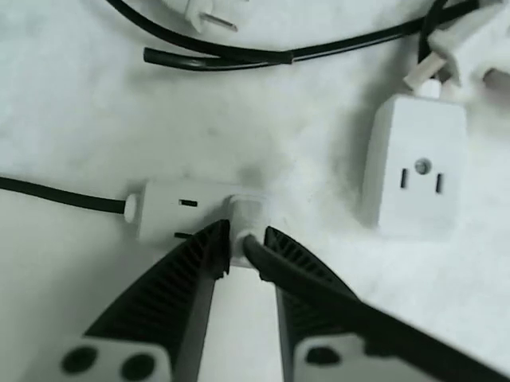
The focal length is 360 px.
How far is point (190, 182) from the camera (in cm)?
13.9
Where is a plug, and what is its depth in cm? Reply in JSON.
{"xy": [418, 139], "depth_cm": 13.2}
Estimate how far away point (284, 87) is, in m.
0.137
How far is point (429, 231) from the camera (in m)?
0.135
